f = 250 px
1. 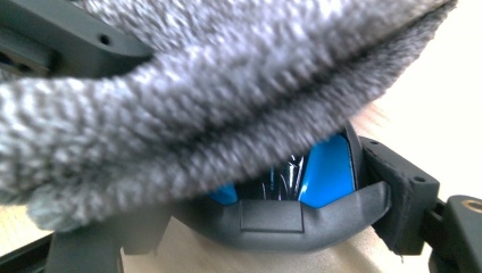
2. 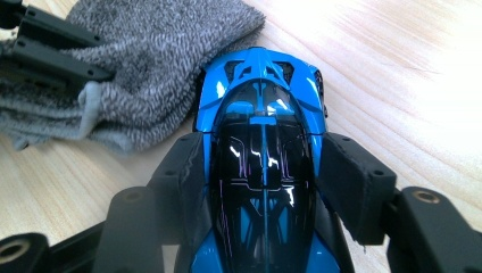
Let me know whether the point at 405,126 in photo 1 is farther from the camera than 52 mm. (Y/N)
Y.
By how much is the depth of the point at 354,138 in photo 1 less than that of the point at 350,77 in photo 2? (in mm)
83
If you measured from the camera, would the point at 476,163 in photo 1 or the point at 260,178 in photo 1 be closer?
point at 260,178 in photo 1
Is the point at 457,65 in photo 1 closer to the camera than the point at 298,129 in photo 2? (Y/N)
N.
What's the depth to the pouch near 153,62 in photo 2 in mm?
127
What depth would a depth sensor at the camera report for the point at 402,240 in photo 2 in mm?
60
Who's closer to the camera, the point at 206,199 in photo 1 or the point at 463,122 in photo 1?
point at 206,199 in photo 1
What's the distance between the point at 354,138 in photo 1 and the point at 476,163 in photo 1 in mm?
80
